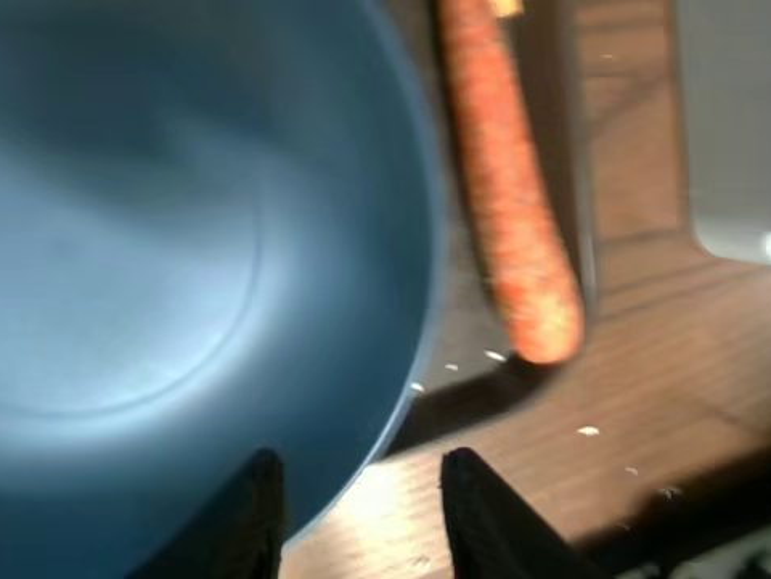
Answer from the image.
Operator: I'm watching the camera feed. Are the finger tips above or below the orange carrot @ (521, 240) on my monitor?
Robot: The finger tips appear below the orange carrot @ (521, 240) in the picture.
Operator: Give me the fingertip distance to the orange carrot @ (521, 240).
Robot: I estimate 10.1 cm.
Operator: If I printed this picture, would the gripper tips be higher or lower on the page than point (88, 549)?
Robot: The gripper tips are higher in the picture.
